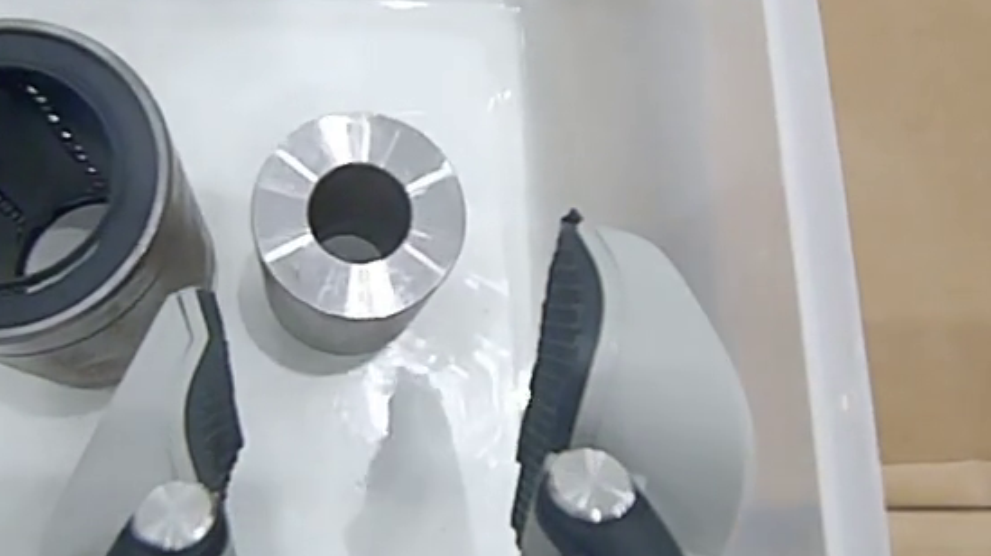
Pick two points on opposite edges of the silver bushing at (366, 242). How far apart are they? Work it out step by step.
Actual size: about 3.9 cm
Edges: (274, 149), (427, 303)
Apparent size = sqrt((427 - 274)^2 + (303 - 149)^2) = 217 px
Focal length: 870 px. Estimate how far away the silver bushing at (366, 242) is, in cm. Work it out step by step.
Distance = focal length * actual size / apparent size = 870 * 3.9 / 217 = 15.6 cm
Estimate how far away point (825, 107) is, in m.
0.116
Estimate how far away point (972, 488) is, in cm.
13.9
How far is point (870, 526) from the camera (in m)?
0.106
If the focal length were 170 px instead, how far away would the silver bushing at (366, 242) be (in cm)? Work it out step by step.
Distance = focal length * actual size / apparent size = 170 * 3.9 / 217 = 3.1 cm
